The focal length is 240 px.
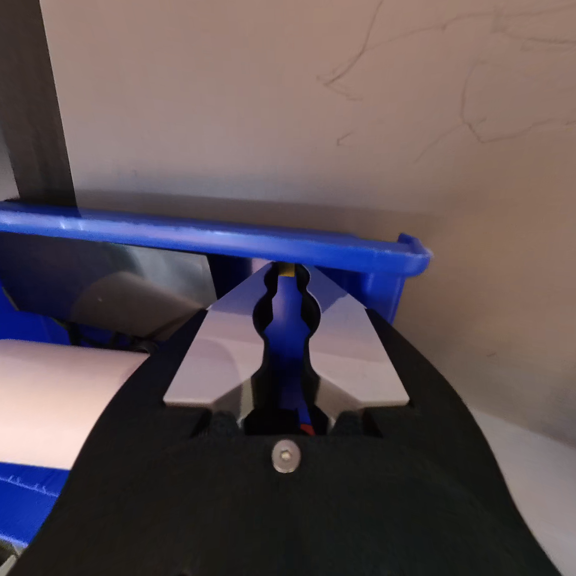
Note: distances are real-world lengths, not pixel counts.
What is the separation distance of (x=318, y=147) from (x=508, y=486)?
0.960 feet

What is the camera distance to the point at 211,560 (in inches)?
1.47

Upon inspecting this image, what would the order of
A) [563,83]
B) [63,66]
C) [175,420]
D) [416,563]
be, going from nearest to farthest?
[416,563]
[175,420]
[563,83]
[63,66]

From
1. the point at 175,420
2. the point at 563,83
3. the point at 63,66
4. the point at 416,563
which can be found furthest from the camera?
the point at 63,66

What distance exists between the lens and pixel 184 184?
152 millimetres

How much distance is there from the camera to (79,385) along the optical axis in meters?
0.138

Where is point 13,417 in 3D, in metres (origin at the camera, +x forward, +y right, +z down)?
(0.131, -0.148, 0.070)

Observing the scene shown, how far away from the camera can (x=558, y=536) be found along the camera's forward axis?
0.205 metres

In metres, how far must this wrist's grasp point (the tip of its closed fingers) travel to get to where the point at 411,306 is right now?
0.083

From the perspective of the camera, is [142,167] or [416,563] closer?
[416,563]

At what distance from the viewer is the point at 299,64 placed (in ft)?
0.388

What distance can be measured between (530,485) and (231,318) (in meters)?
0.276

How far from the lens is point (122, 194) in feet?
0.530

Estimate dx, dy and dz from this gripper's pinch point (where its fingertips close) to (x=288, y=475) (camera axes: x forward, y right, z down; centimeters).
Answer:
(-10.5, 0.0, 5.2)

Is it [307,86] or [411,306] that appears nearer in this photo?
[307,86]

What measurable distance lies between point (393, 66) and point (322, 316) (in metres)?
0.121

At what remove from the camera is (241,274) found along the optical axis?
16.2 centimetres

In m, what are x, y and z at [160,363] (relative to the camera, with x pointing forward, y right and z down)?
(0.073, -0.039, 0.023)

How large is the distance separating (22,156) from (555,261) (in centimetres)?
33.4

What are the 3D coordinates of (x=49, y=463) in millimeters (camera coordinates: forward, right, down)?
(137, -135, 100)

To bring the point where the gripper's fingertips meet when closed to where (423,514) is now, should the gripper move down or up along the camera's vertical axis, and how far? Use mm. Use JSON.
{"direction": "down", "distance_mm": 55}

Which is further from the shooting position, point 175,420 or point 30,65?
point 30,65

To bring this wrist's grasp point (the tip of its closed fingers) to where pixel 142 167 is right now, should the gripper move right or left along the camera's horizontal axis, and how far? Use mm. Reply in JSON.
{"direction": "left", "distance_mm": 91}

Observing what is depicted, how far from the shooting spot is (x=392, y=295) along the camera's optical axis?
9.8cm

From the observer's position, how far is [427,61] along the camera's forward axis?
0.109 meters

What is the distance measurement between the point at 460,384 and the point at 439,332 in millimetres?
46

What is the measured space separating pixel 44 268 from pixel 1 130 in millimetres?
95
